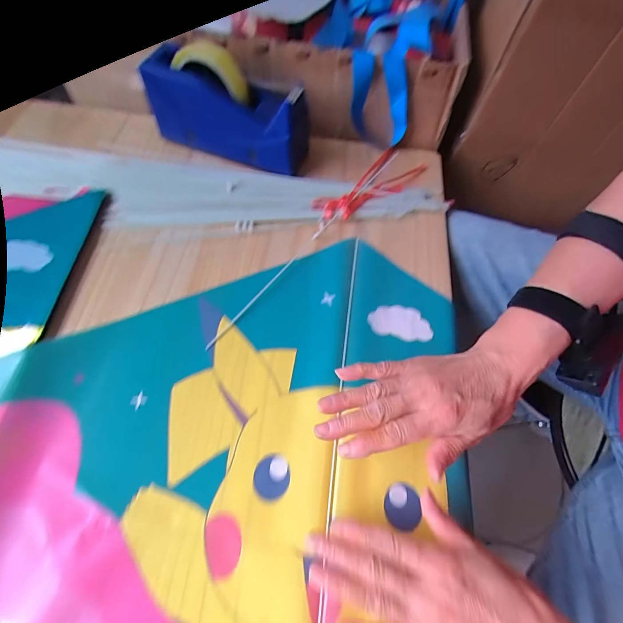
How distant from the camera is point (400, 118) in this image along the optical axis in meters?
0.467

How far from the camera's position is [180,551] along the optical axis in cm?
27.2

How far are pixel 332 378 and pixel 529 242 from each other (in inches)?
12.02

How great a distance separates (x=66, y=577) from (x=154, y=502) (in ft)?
0.250

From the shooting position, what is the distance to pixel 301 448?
0.312m

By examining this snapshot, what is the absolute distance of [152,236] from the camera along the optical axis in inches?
15.49

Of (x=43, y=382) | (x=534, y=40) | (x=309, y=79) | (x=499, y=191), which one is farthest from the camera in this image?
(x=499, y=191)

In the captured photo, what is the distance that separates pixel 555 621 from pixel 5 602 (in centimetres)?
38.6

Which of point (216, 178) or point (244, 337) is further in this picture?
point (216, 178)

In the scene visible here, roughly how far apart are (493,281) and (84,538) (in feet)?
1.634

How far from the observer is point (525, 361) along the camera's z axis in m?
0.264

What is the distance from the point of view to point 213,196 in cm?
42.7

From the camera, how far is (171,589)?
0.261m

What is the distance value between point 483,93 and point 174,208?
44.8 cm

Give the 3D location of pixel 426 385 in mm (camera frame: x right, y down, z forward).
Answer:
(91, 58, 261)

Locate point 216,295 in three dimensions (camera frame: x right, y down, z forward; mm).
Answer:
(-107, -18, 370)

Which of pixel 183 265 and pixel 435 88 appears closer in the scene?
pixel 183 265

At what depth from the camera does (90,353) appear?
334 mm

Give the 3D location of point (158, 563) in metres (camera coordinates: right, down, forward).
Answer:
(-0.124, 0.204, 0.268)

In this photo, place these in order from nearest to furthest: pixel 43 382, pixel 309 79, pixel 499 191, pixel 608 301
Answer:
pixel 608 301, pixel 43 382, pixel 309 79, pixel 499 191

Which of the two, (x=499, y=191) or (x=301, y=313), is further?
(x=499, y=191)

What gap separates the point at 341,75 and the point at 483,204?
1.091 ft

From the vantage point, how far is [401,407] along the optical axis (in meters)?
0.257
